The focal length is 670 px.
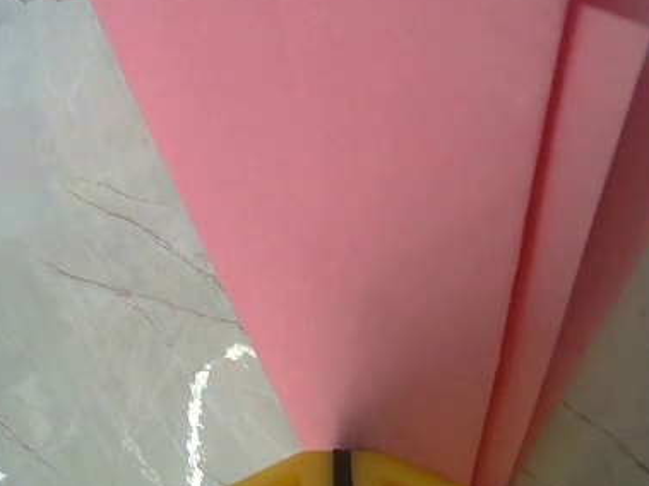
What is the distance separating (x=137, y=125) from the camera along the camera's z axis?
99 mm

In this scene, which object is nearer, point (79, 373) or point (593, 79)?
point (593, 79)

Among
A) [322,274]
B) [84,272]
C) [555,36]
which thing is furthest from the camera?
[84,272]

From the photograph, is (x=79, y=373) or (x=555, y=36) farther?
(x=79, y=373)

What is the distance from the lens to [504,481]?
0.076m

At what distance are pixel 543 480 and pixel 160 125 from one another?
6.7cm

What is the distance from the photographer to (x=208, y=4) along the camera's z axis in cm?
8.0

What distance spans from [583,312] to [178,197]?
59 millimetres

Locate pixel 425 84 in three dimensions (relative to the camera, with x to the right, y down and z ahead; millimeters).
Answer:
(10, -15, 64)

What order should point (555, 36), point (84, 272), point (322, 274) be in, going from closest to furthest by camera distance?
point (555, 36) < point (322, 274) < point (84, 272)

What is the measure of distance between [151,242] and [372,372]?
4.4cm

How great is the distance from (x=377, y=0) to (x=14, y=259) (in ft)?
0.354

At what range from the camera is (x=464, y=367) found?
2.89 inches

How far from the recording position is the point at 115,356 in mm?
128

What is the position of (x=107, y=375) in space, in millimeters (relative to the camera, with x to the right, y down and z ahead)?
(-42, 26, 132)

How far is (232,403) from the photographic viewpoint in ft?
0.354

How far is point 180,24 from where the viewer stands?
8.4 centimetres

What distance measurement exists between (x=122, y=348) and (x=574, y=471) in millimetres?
83

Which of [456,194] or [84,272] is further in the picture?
[84,272]

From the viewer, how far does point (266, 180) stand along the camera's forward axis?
0.273 ft

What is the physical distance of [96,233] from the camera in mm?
117

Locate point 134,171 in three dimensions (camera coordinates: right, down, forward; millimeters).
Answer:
(-29, -11, 104)

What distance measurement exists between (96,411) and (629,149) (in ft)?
0.391
